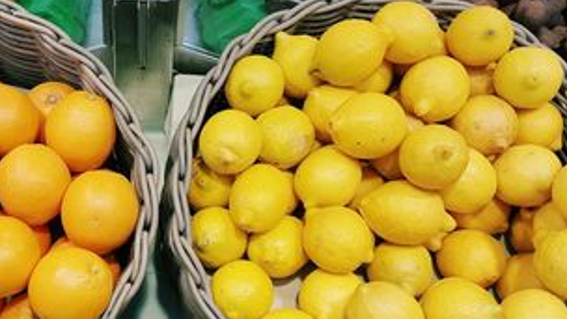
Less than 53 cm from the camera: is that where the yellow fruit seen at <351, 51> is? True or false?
False
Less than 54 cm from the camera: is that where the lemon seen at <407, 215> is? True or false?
False
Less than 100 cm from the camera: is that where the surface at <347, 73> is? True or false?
True
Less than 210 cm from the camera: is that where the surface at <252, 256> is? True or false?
True
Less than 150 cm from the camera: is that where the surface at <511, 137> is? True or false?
True
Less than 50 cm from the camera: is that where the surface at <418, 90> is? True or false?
False
